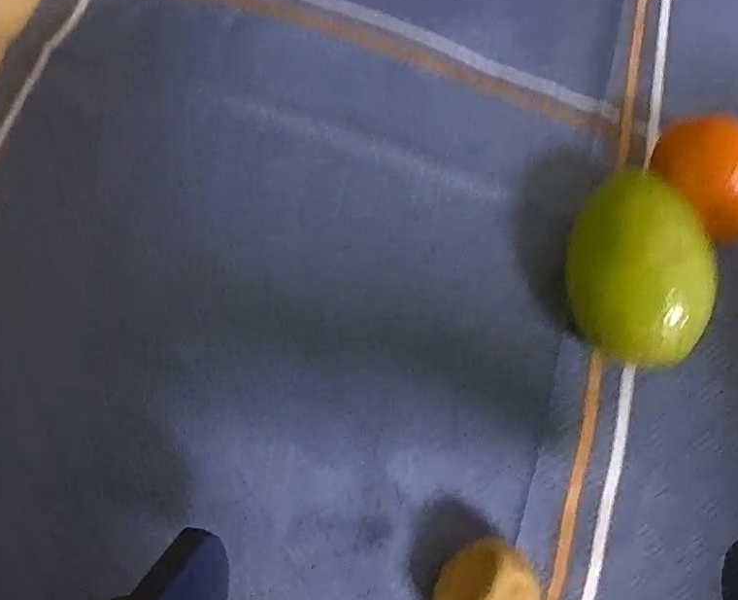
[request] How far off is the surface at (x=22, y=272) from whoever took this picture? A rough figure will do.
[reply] 14 centimeters
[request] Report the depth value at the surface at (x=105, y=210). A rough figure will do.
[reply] 15 centimeters
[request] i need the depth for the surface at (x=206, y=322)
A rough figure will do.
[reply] 14 centimeters
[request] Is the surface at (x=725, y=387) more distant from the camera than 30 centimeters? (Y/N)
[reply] N
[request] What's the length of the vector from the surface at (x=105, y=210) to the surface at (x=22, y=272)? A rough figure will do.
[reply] 3 centimeters
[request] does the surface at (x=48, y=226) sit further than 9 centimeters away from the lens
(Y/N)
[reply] Y
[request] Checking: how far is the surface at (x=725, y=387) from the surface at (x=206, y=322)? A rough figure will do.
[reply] 14 centimeters
